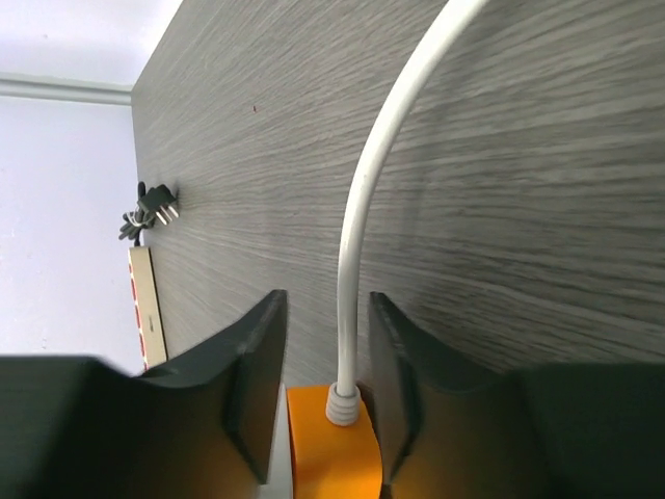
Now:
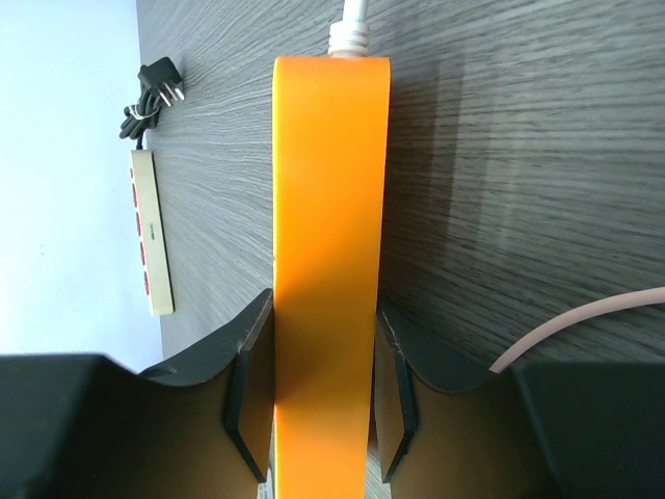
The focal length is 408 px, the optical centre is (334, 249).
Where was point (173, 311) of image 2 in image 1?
hidden
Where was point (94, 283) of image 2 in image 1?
hidden
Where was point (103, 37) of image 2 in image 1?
[102, 145]
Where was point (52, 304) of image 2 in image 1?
hidden
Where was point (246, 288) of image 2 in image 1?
hidden
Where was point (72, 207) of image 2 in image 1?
[73, 300]
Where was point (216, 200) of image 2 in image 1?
[210, 314]
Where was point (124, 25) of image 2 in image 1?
[121, 132]
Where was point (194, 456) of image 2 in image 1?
on the gripper
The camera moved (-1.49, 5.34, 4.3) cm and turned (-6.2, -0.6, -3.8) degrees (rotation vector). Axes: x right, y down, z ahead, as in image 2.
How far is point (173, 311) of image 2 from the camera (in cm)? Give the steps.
Same point in image 1: hidden, so can't triangulate
Depth by eye ≈ 58.4 cm
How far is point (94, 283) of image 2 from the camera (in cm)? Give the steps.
Same point in image 1: hidden, so can't triangulate
Depth by eye ≈ 71.7 cm
